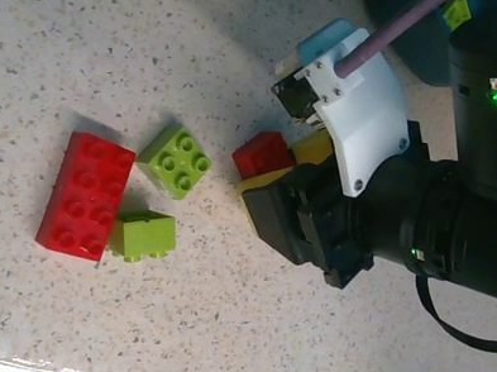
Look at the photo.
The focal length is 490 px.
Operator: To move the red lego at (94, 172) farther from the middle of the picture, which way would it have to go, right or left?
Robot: left
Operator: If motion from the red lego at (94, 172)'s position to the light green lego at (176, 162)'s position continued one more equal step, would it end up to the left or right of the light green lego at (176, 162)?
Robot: right
